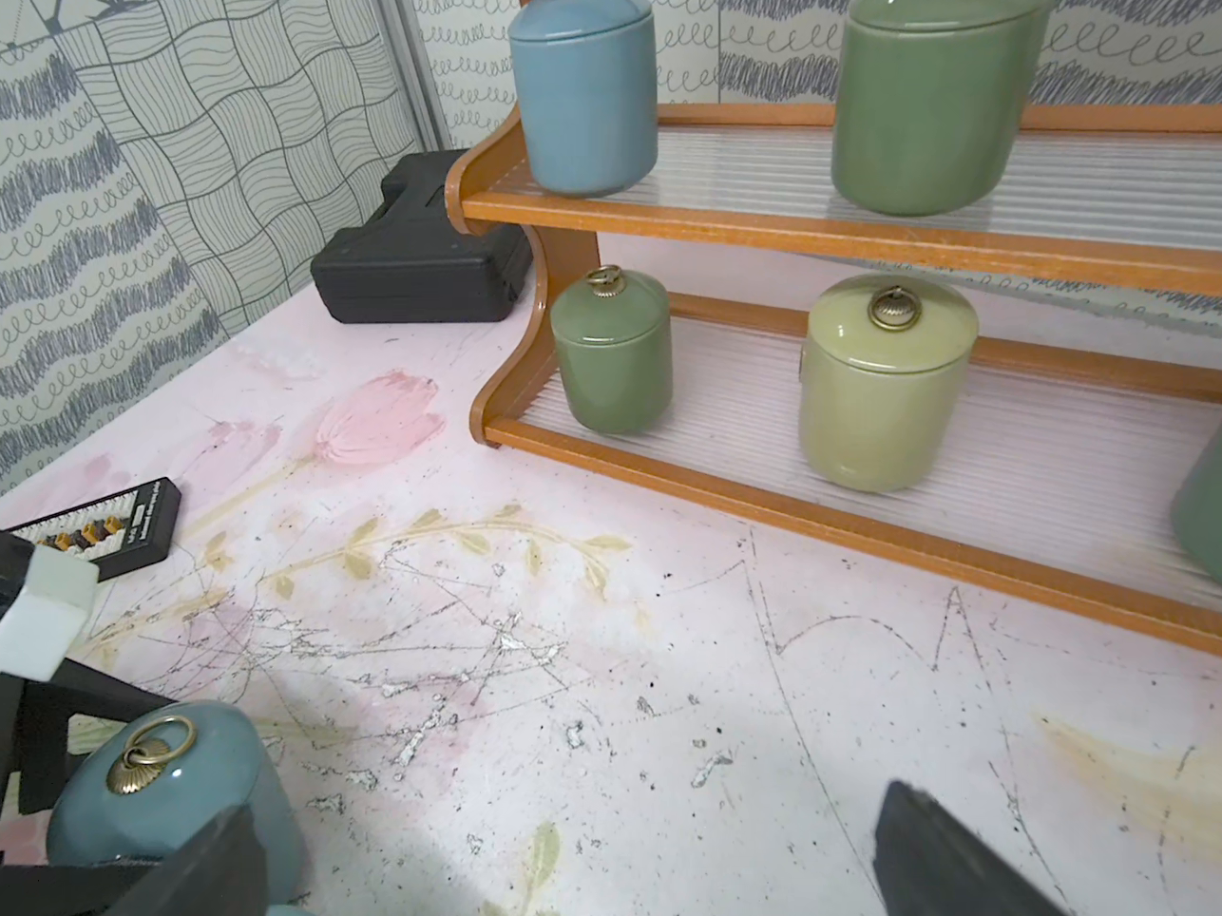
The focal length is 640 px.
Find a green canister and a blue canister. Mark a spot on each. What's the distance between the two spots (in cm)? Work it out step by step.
Green canister: pixel (894, 330), depth ≈ 31.1 cm
Blue canister: pixel (584, 45), depth ≈ 30.4 cm
Offset in the image plane ≈ 19.6 cm
Depth offset = 31.1 - 30.4 = 0.7 cm
Straight-line distance = √(offset in the image plane² + depth offset²) = √(19.6² + 0.7²) = 19.6 cm
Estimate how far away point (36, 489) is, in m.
0.54
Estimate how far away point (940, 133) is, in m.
0.26
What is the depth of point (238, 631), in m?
0.40
